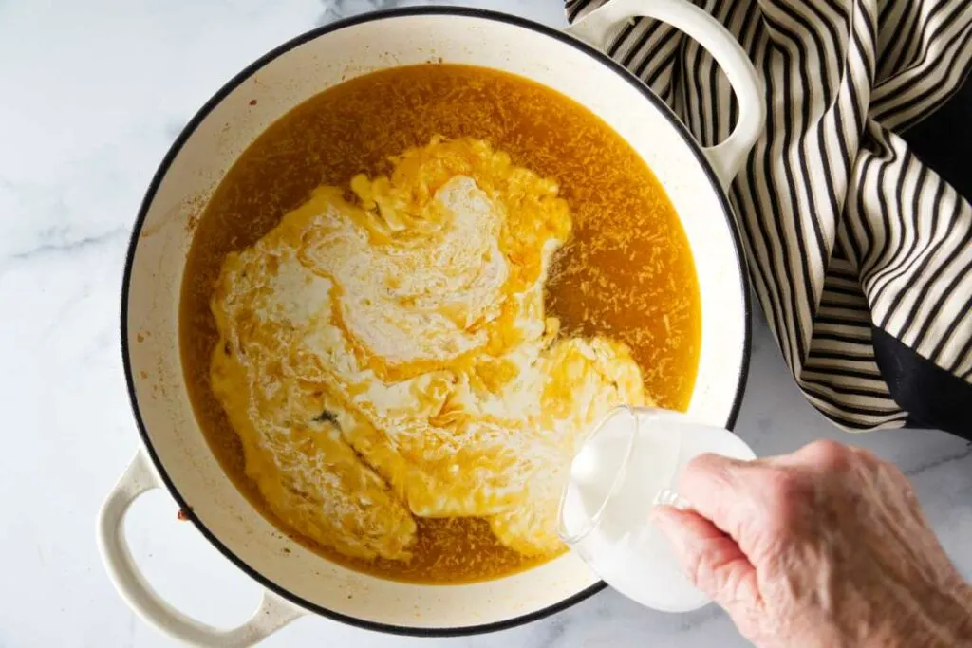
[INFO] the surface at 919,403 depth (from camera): 0.564m.
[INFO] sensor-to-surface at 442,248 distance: 0.607m.
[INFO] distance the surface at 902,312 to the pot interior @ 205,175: 0.311m.
